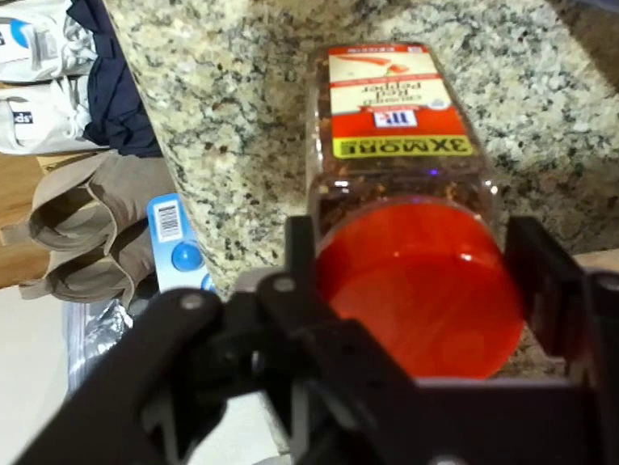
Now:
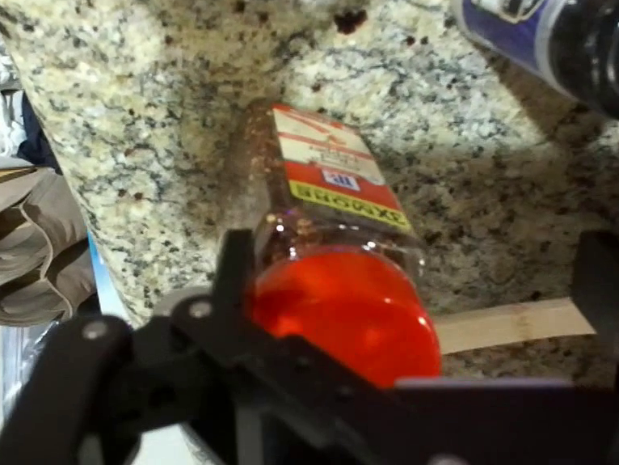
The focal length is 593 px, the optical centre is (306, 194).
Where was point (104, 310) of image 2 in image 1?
[164, 288]
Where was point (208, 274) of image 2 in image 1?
[285, 226]
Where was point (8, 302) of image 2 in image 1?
[72, 279]
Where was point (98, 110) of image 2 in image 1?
[189, 65]
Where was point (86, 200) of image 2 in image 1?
[175, 153]
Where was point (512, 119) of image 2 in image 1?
[581, 71]
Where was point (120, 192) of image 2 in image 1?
[207, 145]
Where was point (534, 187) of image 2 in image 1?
[602, 140]
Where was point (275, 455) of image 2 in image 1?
on the gripper
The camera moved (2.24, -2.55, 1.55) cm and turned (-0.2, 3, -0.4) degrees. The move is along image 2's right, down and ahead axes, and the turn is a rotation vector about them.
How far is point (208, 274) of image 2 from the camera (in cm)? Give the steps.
In image 1: (285, 226)
Lens distortion: small
Corrected for the turn = (285, 226) rotated by (0.2, -3, 0.4) degrees = (254, 224)
Parallax in y = 224 - 274 = -50 px
Pixels from centre = 224 - 194 = 30 px
Depth = (focal length * move down - pixels from centre * move ahead) / parallax = (593 * (-2.55) - 30 * 1.55) / (-50) = (-1512.15 - 46.5) / (-50) = -1558.65 / (-50) = 31.2 cm
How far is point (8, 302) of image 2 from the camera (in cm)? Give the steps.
In image 1: (72, 279)
Lens distortion: small
Corrected for the turn = (72, 279) rotated by (0.2, -3, 0.4) degrees = (35, 277)
Parallax in x = 35 - 8 = 27 px
Pixels from centre = 35 - 306 = -271 px
Depth = (focal length * move right - pixels from centre * move ahead) / parallax = (593 * 2.24 - (-271) * 1.55) / 27 = (1328.32 - (-420.05)) / 27 = 1748.37 / 27 = 64.8 cm
